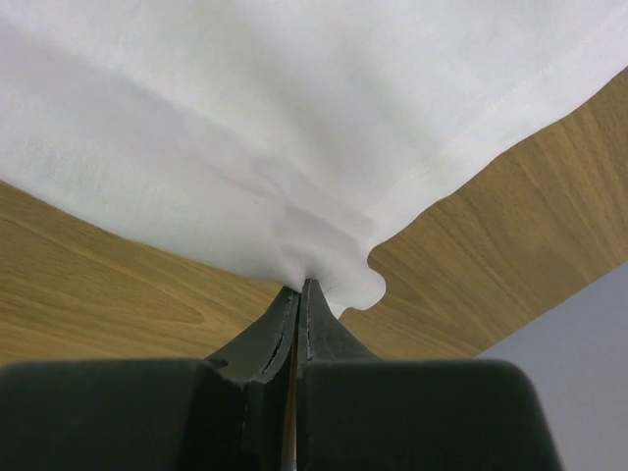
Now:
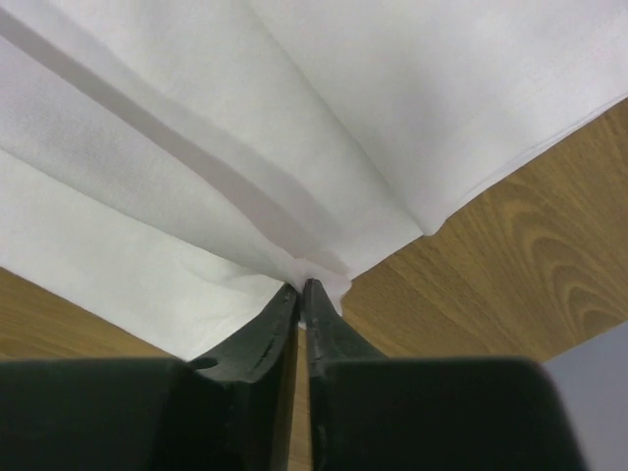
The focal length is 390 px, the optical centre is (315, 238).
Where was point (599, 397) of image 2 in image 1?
out of view
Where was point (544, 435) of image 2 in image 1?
on the gripper
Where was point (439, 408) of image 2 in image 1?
on the gripper
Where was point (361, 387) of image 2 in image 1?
on the gripper
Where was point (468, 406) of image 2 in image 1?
on the gripper
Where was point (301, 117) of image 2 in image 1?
out of view
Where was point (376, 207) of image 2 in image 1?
out of view
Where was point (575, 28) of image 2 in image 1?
out of view
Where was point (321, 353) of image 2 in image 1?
on the gripper
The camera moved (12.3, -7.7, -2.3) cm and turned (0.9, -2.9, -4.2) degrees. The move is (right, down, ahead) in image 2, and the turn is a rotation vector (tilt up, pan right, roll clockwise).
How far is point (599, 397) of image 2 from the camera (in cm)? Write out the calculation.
Same point in image 1: out of view, so can't triangulate
Estimated depth ≈ 23.5 cm
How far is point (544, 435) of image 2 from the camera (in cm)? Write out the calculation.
Same point in image 1: it moves with the camera, so can't triangulate
Estimated depth ≈ 3.0 cm
